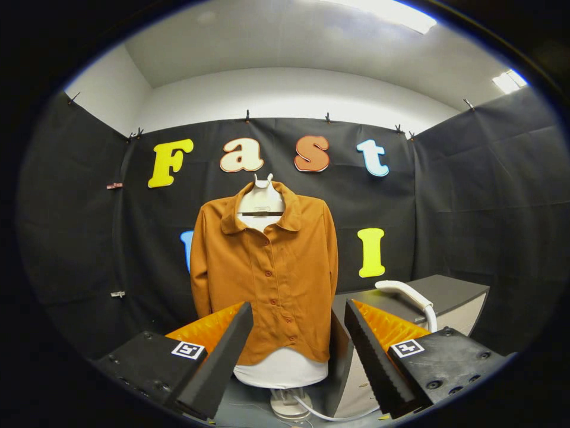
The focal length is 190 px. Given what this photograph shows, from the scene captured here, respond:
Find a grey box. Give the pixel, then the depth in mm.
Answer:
(450, 297), 370 mm

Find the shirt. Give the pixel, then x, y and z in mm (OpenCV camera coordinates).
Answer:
(266, 270), at (-53, 176, 506)

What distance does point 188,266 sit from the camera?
88.1cm

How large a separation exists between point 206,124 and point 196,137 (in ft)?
0.373

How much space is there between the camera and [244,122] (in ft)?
3.324

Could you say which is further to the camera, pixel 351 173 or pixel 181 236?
pixel 351 173

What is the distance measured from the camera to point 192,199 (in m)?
0.923

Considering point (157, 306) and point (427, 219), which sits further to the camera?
point (427, 219)

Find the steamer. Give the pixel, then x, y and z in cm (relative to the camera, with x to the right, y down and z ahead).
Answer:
(412, 293), at (36.5, 26.3, 42.8)

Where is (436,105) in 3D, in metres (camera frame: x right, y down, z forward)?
(1.644, -1.444, 1.314)

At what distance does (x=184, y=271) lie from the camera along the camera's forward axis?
0.875m

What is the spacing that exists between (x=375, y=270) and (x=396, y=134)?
1086mm

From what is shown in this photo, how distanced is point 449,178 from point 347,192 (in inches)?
26.90

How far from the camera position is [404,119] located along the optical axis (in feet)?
3.890

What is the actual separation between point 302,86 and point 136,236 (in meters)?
1.577

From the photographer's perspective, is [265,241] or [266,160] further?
[266,160]

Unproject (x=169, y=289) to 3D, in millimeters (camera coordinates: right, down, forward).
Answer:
(-642, 459, 849)

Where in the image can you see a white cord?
[346, 419]

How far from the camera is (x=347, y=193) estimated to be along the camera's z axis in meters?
1.029

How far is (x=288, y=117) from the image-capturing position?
105.3 centimetres

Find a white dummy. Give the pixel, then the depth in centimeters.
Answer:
(262, 199), 56.5 centimeters

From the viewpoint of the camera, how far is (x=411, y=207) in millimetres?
1044
